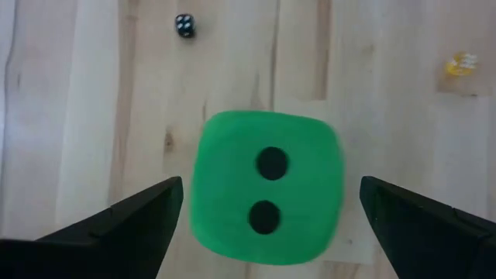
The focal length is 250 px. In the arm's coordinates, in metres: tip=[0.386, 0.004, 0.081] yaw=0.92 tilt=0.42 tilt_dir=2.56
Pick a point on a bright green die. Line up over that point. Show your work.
Bright green die: at (267, 186)
Going straight down, the gripper lands at: (271, 182)
Error right in the picture ≈ -0.002 m
Error up in the picture ≈ -0.003 m
Picture right, in the arm's axes = (cos(yaw), sin(yaw)) = (cos(0.92), sin(0.92)) = (0.606, 0.796)
Picture up, in the arm's axes = (-sin(yaw), cos(yaw)) = (-0.796, 0.606)
Move = error right × picture right + error up × picture up = -0.002 × (0.606, 0.796) + (-0.003) × (-0.796, 0.606) = (0.001, -0.003) m
New position = tip + move = (0.386, 0.004) + (0.001, -0.003) = (0.387, 0.001) m
Distance to move = √(0.001² + (-0.003)²) = 0.003 m
Lined up before the move (within 0.02 m)? 0.003 < 0.02, so yes
